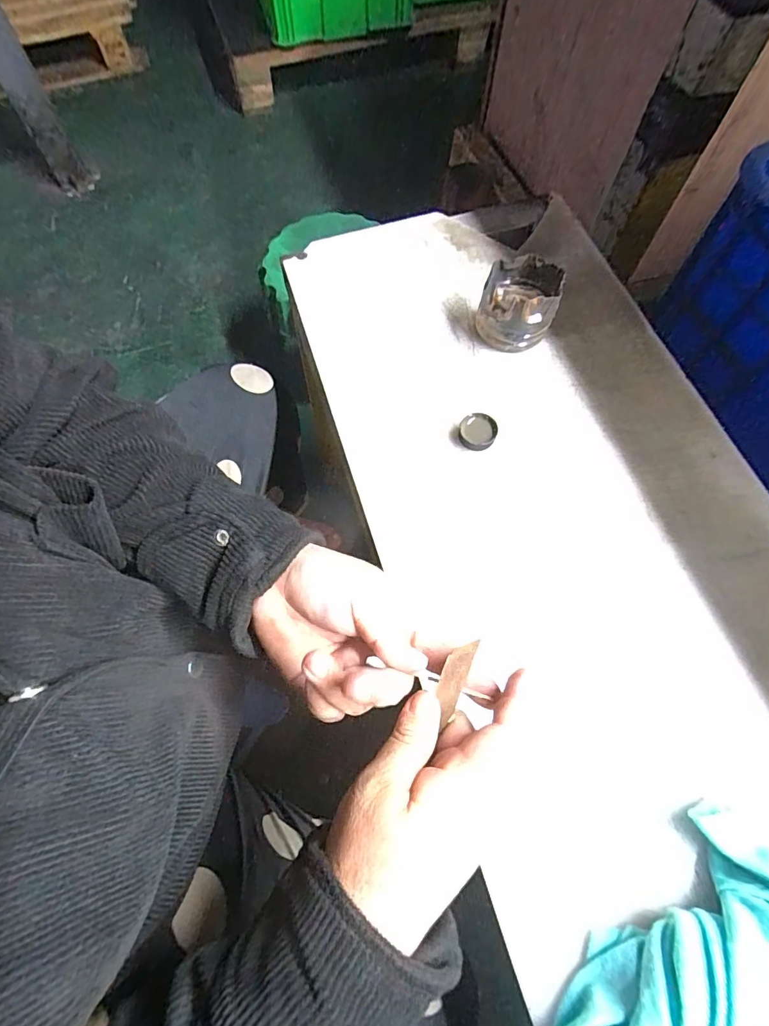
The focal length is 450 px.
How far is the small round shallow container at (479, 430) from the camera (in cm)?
37.1
